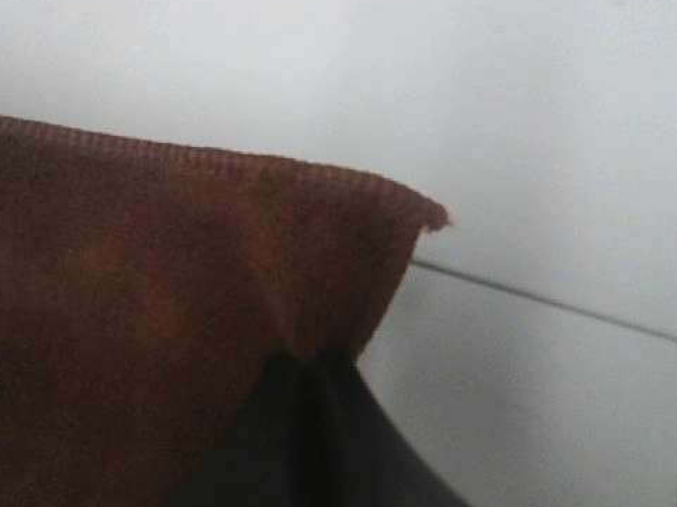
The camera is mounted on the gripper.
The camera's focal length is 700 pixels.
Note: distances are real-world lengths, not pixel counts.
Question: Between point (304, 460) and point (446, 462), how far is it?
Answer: about 11.2 cm

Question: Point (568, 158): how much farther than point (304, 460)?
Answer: about 14.0 cm

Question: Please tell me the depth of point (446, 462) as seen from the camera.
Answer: about 21.0 cm

